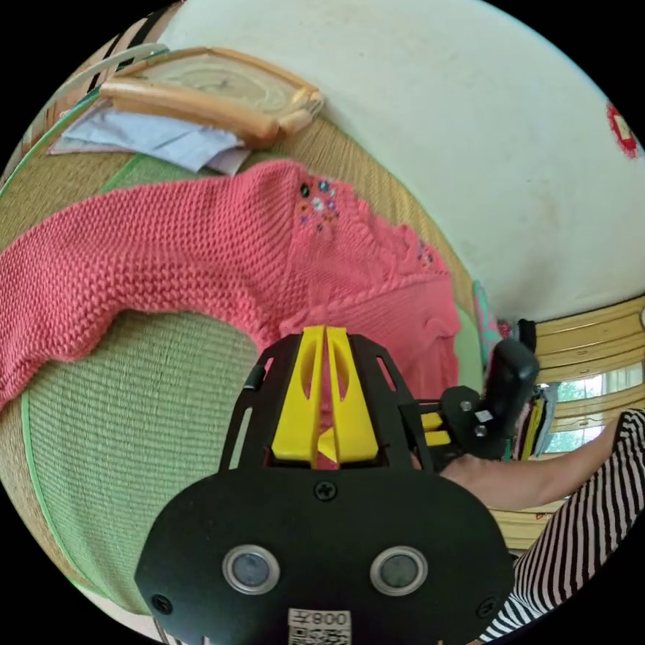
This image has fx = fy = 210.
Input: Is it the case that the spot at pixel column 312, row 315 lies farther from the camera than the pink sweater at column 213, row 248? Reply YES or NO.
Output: YES
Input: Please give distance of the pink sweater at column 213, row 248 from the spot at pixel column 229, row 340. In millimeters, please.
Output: Close to 85 mm.
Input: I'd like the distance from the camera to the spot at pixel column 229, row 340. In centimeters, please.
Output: 17.1 cm.
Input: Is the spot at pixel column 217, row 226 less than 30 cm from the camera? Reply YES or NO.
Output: YES
